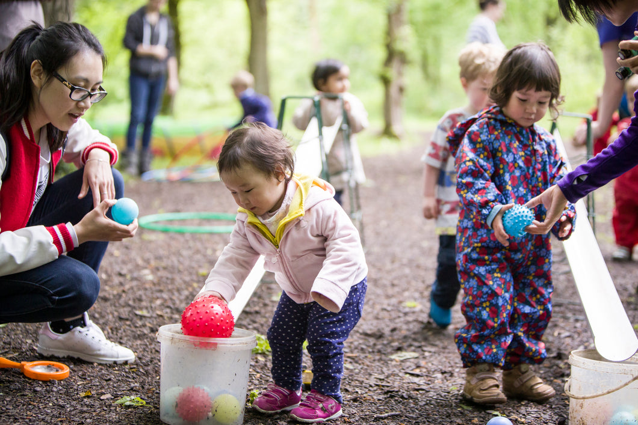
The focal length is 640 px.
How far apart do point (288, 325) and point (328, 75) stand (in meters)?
3.20

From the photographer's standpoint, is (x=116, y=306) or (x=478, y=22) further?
(x=478, y=22)

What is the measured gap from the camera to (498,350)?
2730 mm

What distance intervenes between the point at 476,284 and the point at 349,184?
2.12m

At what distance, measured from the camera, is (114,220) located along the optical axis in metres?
2.51

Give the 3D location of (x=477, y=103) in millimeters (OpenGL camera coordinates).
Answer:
(887, 613, -3582)

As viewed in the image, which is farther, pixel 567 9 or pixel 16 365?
pixel 16 365

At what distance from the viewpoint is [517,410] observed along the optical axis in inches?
106

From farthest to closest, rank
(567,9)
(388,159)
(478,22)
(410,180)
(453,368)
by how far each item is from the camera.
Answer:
(388,159) → (410,180) → (478,22) → (453,368) → (567,9)

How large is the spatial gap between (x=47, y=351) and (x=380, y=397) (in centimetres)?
151

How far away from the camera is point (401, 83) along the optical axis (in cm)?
1458

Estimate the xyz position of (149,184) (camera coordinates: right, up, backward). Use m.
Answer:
(-2.26, 0.38, -8.55)

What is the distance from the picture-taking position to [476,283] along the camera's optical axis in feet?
9.00

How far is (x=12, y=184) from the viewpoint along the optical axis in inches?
99.6

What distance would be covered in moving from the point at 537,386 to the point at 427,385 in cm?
49

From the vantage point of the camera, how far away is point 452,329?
12.6ft

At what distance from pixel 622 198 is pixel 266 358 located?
3.79 m

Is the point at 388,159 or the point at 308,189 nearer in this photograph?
the point at 308,189

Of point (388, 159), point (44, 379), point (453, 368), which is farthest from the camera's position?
point (388, 159)

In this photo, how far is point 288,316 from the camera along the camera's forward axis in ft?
8.34

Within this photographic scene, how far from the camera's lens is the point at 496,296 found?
8.87 ft

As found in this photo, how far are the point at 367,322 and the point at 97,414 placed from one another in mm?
1893

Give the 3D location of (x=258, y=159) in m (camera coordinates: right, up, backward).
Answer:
(-0.21, 0.19, -2.27)
